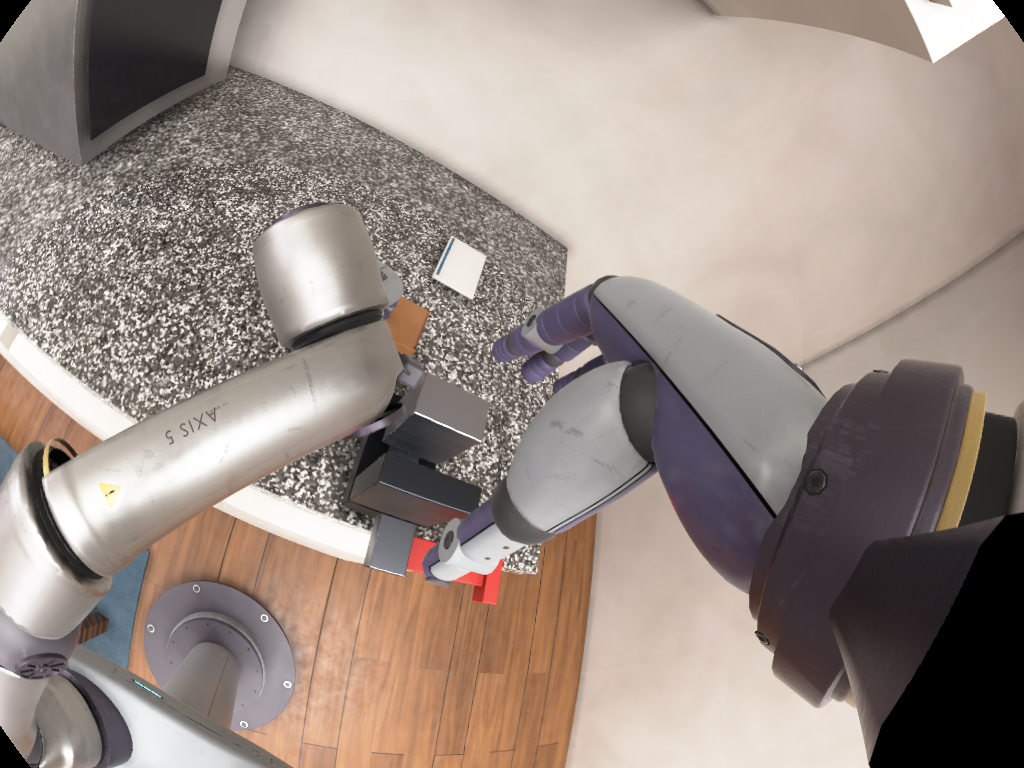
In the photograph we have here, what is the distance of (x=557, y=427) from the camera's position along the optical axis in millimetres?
88

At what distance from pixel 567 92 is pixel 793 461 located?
91.6 cm

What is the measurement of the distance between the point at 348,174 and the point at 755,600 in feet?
2.854

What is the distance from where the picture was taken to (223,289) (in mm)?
423

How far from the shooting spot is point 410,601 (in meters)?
1.192

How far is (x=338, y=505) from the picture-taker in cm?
42.5

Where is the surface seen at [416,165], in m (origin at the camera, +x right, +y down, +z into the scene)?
(-0.238, -0.545, 0.794)

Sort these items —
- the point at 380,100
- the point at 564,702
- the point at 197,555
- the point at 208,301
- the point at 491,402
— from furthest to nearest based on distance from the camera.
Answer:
the point at 564,702, the point at 197,555, the point at 380,100, the point at 491,402, the point at 208,301

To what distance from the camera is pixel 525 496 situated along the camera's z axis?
0.097 meters

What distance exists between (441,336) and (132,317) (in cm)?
51.7

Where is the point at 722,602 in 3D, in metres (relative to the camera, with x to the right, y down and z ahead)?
(0.817, 0.848, 1.104)

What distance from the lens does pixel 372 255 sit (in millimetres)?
196

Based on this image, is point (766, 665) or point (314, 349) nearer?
point (314, 349)

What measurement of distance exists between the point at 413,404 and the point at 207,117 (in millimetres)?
852

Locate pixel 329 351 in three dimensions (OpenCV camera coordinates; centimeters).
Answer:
(-9.2, -1.6, 17.1)

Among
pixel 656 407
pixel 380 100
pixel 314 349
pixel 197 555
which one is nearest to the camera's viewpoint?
pixel 656 407

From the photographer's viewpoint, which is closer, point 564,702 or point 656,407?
point 656,407

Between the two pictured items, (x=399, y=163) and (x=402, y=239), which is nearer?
(x=402, y=239)

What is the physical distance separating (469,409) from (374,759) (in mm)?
1483

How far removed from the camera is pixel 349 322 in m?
0.186

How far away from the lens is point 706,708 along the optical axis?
879mm

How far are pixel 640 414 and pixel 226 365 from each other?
522 millimetres

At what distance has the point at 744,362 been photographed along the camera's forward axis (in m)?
0.062
